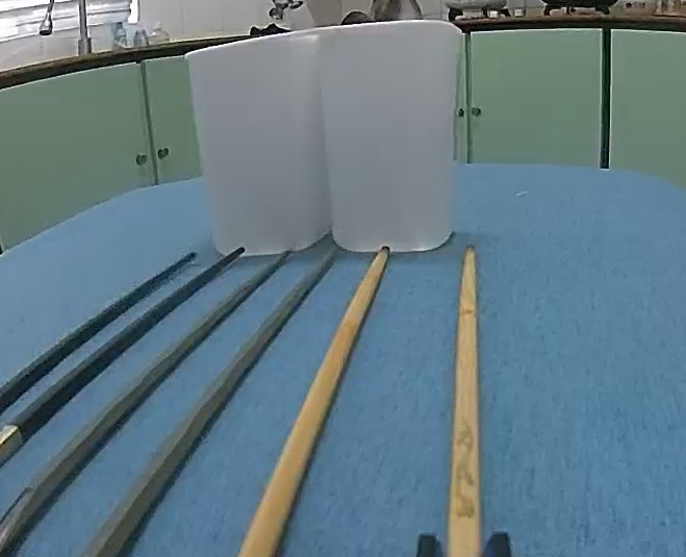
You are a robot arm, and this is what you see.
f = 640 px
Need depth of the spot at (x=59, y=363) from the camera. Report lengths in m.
0.259 m, roughly.
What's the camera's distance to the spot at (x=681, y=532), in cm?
12.1 cm from the camera.
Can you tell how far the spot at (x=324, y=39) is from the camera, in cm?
It's roughly 32.4 cm from the lens.
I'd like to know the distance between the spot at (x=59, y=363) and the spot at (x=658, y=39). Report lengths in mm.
It comes to 1771 mm.
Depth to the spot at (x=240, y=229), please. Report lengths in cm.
I'd estimate 37.4 cm.
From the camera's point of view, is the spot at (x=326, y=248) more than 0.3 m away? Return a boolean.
True
